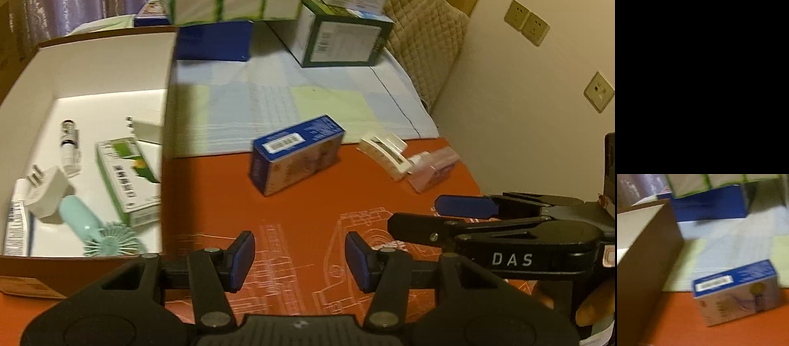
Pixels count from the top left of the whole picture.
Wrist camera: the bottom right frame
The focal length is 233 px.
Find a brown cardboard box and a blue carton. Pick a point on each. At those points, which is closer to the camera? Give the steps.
Brown cardboard box: pixel (636, 279), depth ~ 36.0 cm
Blue carton: pixel (738, 292), depth ~ 31.4 cm
Comparison: 31.4 < 36.0
Closer to the camera: blue carton
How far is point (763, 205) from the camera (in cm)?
55.5
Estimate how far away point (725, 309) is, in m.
0.33
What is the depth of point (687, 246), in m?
0.52
